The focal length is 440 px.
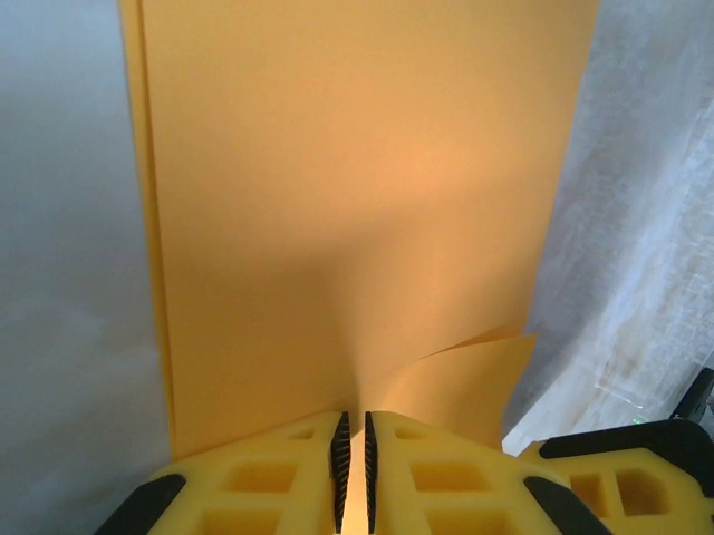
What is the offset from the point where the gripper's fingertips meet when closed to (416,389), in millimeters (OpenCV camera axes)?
(15, -6, 12)

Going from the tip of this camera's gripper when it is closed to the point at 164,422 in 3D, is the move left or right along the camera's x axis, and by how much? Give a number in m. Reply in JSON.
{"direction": "left", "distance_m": 0.029}

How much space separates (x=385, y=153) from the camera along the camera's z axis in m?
0.076

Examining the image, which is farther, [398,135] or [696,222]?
[696,222]

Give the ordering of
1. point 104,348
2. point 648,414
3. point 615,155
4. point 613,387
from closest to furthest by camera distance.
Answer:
1. point 104,348
2. point 615,155
3. point 613,387
4. point 648,414

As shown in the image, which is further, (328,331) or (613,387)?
(613,387)

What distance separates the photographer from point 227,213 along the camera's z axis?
0.201 ft

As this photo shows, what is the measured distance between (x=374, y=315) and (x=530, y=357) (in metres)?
0.082

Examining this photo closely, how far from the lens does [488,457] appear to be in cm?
6.9

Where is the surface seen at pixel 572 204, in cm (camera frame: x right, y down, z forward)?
(6.6, -2.0, 12.9)

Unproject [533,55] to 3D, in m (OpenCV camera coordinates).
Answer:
(0.040, -0.047, 0.094)

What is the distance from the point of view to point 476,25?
80 millimetres

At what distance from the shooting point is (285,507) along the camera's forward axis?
5.6 centimetres

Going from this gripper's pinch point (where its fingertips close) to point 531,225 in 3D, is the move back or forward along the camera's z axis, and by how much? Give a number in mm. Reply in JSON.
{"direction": "forward", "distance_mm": 23}

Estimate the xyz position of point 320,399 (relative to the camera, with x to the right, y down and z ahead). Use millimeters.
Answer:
(-6, 25, 85)

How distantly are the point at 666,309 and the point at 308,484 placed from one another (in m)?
0.260

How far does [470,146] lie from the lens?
9.0 centimetres

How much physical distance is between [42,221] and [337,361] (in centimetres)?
5.4

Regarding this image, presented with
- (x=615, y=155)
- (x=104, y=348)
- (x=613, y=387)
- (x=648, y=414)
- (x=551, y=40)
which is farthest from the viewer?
(x=648, y=414)

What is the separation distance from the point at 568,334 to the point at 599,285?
24 millimetres

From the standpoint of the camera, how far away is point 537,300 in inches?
5.29

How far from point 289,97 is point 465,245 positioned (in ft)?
0.181

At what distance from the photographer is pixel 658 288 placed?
22.0 centimetres

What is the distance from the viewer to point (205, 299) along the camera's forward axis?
6.3 centimetres

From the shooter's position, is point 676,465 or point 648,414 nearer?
point 676,465

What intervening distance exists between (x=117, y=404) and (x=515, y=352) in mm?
112

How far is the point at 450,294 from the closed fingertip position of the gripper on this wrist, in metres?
0.038
